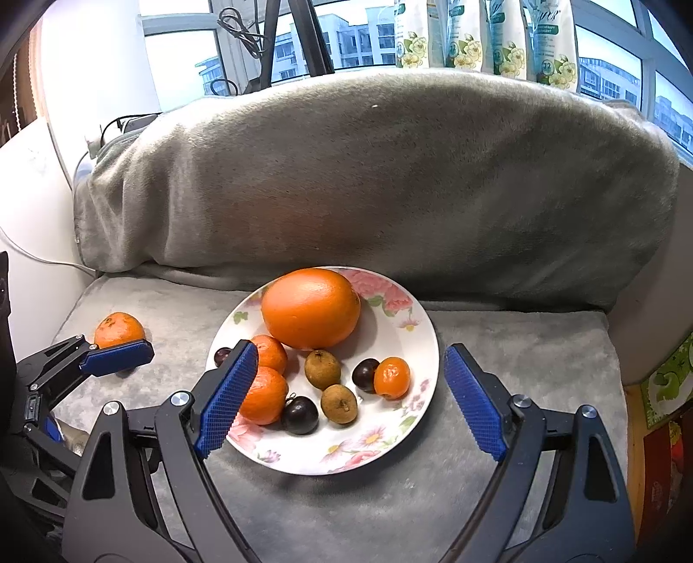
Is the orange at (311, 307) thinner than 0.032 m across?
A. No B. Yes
A. No
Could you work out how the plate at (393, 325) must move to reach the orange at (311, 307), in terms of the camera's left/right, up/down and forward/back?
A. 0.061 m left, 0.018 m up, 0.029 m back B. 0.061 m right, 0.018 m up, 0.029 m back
A. 0.061 m left, 0.018 m up, 0.029 m back
